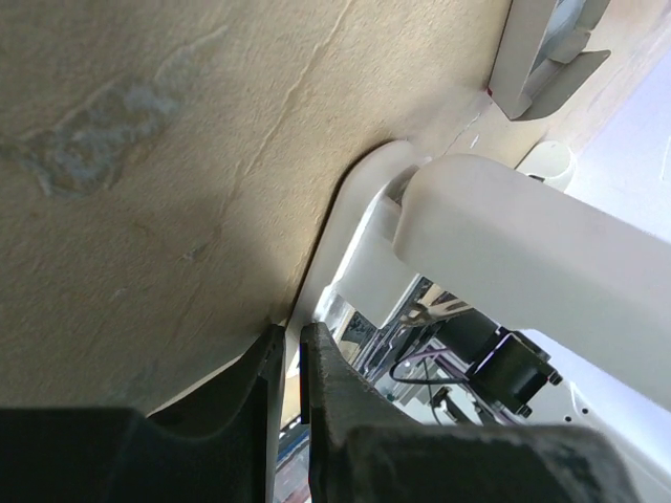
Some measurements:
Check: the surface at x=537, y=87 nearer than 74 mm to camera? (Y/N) N.
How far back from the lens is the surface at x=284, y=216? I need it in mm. About 101 mm from the camera.
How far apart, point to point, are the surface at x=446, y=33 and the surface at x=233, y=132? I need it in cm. Around 5.9 cm, point to point.
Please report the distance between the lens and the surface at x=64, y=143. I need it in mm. 50 mm, roughly.
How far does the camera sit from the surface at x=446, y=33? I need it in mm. Roughly 101 mm from the viewpoint.
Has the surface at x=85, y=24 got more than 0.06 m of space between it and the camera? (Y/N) N.
